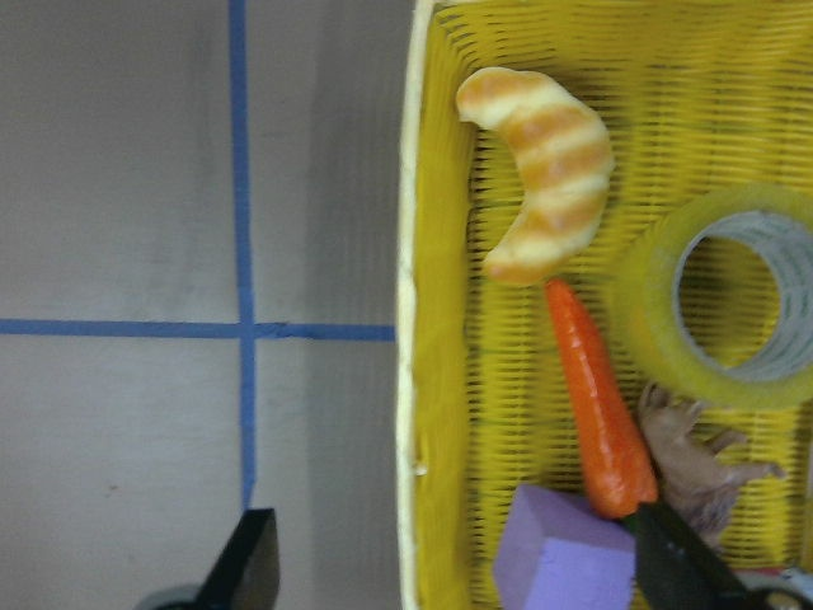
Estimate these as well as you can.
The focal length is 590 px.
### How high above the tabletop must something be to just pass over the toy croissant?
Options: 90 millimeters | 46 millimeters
46 millimeters

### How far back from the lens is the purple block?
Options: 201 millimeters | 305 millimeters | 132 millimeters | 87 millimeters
305 millimeters

